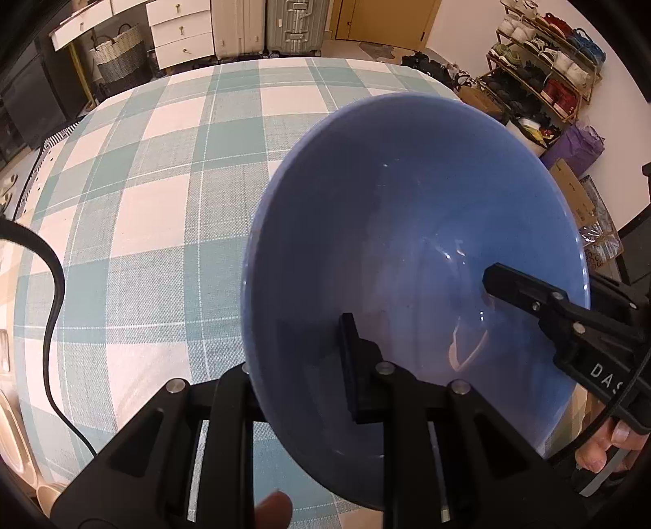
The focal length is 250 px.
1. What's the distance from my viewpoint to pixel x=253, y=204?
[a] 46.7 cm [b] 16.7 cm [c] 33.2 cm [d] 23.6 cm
[d] 23.6 cm
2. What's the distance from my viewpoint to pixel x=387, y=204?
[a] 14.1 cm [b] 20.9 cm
[a] 14.1 cm
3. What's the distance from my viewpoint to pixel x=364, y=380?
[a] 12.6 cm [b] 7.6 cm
[b] 7.6 cm
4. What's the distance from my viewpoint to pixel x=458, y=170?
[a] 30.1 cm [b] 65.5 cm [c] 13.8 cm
[c] 13.8 cm
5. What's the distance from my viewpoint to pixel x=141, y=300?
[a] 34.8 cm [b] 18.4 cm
[b] 18.4 cm
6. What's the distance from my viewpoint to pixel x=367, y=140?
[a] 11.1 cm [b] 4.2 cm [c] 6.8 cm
[a] 11.1 cm
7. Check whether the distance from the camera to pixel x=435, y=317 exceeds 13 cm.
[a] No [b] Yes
[b] Yes
